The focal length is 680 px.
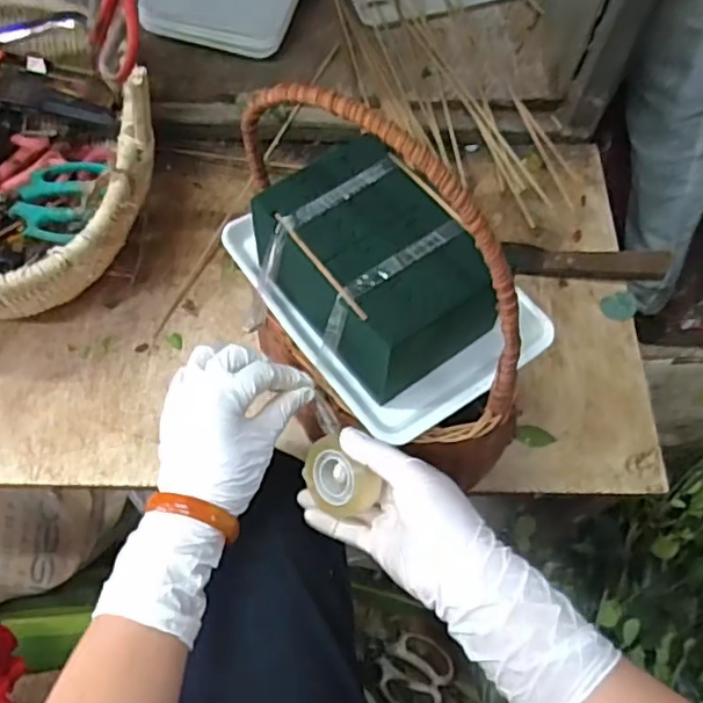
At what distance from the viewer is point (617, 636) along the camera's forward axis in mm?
846

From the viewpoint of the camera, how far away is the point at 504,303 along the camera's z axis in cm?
40.0

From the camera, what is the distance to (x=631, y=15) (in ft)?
2.254

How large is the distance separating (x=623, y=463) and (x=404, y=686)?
0.464 metres

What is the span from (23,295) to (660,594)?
0.827 metres

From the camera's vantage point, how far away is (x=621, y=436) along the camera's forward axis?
0.629m

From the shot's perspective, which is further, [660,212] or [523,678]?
[660,212]

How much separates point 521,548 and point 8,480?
0.595m

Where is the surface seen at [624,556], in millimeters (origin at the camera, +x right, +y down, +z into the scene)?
(345, 259, 850)

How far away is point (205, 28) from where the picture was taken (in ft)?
2.591

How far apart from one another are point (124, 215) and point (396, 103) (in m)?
0.356

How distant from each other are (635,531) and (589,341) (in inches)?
12.33

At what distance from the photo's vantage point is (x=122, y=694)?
33.7 cm

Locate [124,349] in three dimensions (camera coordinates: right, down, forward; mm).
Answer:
(-221, -1, 654)

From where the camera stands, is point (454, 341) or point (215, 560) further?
point (454, 341)

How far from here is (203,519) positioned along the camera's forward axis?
0.419m

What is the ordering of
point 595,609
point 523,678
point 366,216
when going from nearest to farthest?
point 523,678
point 366,216
point 595,609

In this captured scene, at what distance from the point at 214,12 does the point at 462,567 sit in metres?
0.698

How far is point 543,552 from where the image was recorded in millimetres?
852

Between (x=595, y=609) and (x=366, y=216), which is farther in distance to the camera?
(x=595, y=609)

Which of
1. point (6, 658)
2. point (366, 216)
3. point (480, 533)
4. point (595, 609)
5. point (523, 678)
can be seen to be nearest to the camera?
point (523, 678)

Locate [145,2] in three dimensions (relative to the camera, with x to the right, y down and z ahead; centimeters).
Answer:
(-23.8, -40.2, 79.3)

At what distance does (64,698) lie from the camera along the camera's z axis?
33.3 cm
